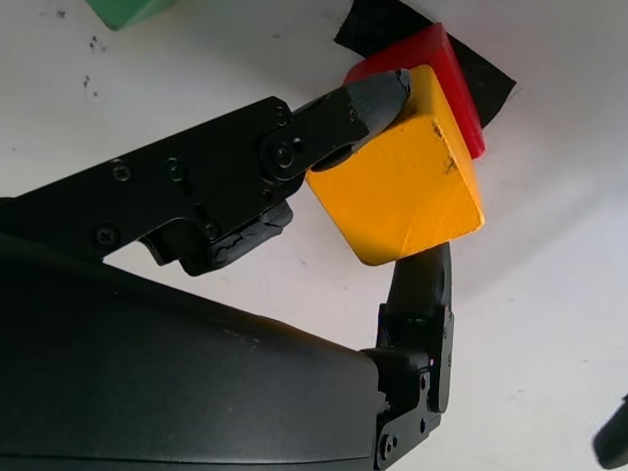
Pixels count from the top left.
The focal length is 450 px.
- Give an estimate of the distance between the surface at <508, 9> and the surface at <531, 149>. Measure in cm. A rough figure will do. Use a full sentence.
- The real-world distance between the surface at <508, 9> and the surface at <531, 149> is approximately 7 cm.
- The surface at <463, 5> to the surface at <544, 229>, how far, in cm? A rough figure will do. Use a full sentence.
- From the surface at <463, 5> to the surface at <544, 229> it is 13 cm.
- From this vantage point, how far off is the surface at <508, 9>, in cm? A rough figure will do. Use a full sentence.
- Seen from the camera, the surface at <508, 9> lies at a depth of 19 cm.
